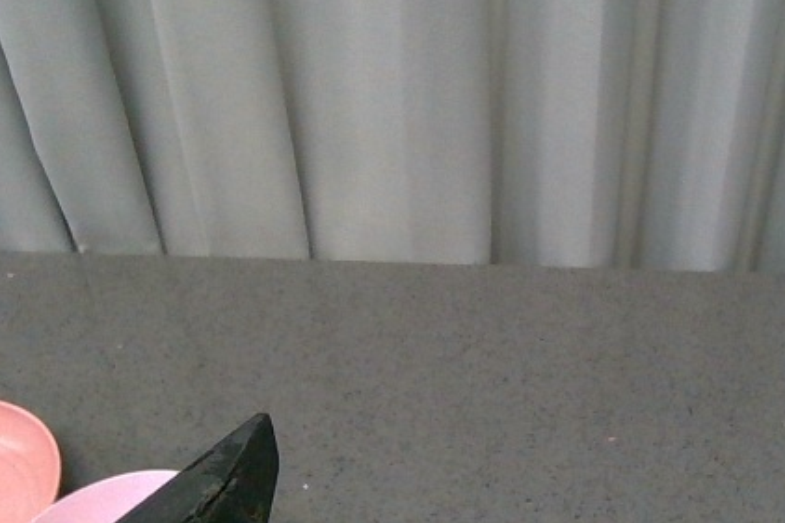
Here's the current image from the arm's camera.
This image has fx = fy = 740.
### How far does the hand need to go straight ahead to be even with the plate at 77,518?
A) 18.9 centimeters
B) 26.8 centimeters
A

### How far do the fingertips need to slide left or right to match up with the plate at 77,518?
A) left 23.2 centimeters
B) right 23.2 centimeters
A

